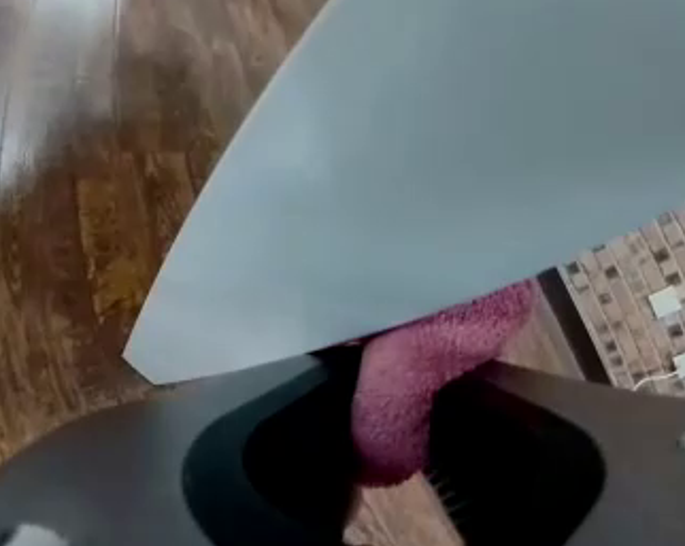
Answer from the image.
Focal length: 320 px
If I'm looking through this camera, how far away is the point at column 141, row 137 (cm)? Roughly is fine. 42 centimetres
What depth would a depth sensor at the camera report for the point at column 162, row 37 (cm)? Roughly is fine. 48 centimetres
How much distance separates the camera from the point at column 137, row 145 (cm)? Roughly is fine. 41 centimetres
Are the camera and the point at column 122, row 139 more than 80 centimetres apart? no
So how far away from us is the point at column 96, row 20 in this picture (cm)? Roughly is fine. 40 centimetres
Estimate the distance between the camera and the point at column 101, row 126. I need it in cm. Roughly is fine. 38 centimetres
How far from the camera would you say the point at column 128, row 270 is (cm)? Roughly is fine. 37 centimetres
